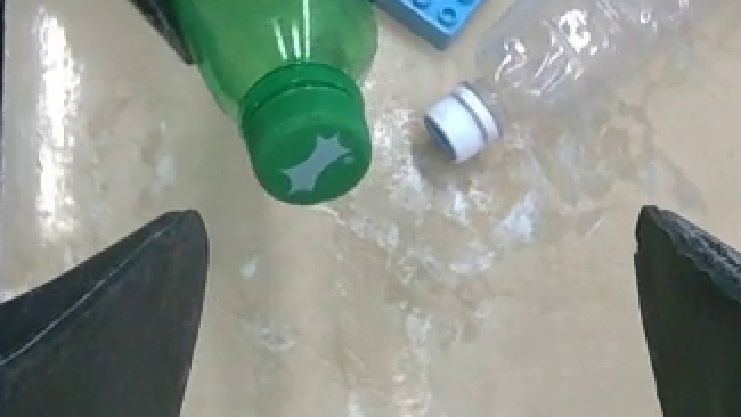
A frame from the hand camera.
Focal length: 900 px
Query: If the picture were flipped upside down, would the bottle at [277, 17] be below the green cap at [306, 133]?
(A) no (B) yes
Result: (B) yes
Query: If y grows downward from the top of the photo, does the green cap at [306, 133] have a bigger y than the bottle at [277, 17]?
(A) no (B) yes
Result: (B) yes
